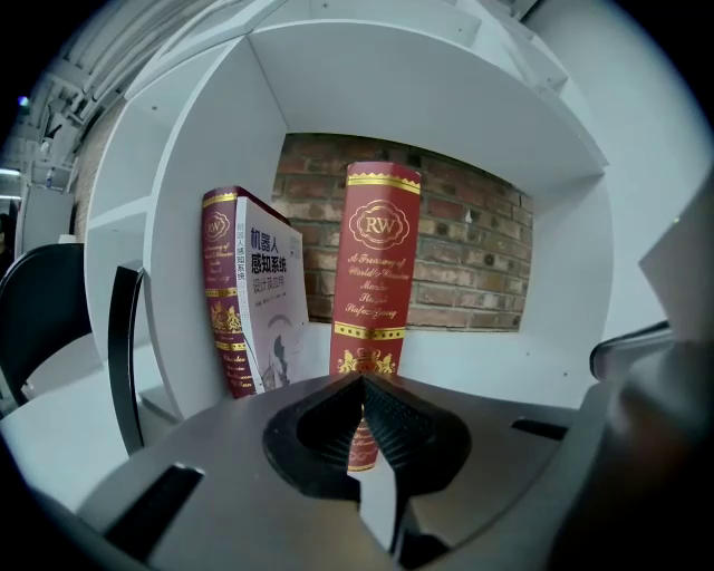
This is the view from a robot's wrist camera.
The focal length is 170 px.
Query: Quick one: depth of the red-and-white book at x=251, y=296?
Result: 146 millimetres
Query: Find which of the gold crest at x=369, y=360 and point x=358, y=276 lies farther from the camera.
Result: The gold crest at x=369, y=360
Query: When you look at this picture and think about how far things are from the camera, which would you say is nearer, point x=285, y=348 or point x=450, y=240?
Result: Point x=285, y=348
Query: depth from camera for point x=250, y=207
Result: 137 millimetres
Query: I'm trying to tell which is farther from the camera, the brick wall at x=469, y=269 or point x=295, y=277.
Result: The brick wall at x=469, y=269
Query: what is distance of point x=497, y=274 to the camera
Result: 429 millimetres
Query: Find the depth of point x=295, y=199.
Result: 375 millimetres
